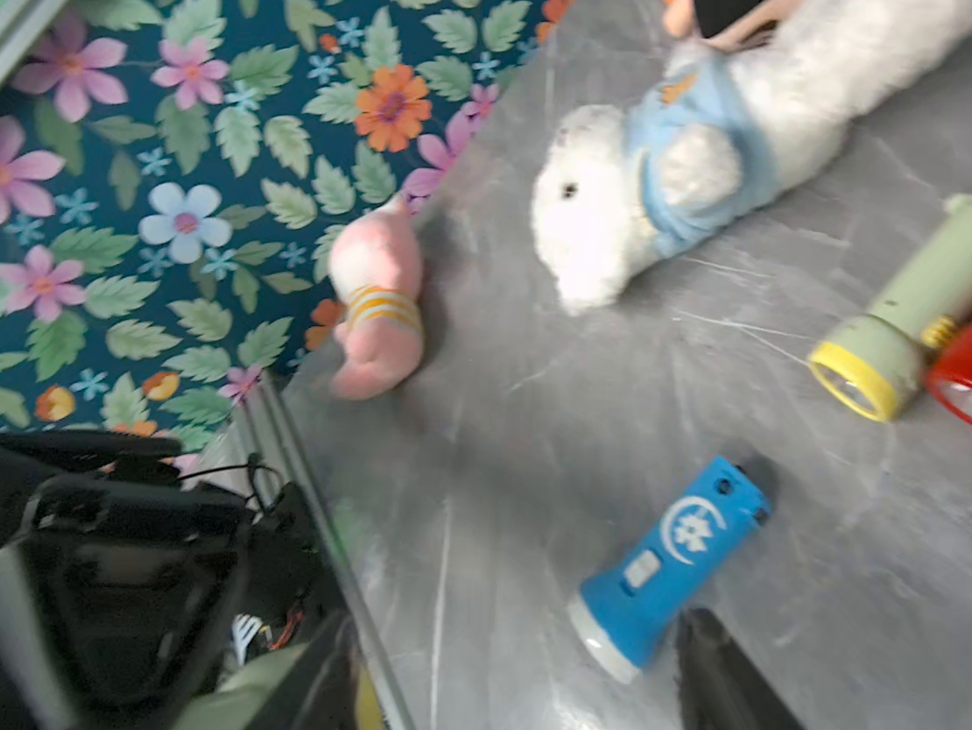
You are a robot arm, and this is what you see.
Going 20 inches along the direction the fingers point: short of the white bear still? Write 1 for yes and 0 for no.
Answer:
0
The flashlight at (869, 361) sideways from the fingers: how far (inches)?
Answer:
6.8 to the right
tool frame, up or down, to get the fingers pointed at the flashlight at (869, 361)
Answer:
down
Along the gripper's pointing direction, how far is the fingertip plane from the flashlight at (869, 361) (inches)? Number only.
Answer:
7.1
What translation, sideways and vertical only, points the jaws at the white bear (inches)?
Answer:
6.1 to the right, then 1.6 up
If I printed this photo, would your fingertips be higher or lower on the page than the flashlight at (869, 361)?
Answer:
lower
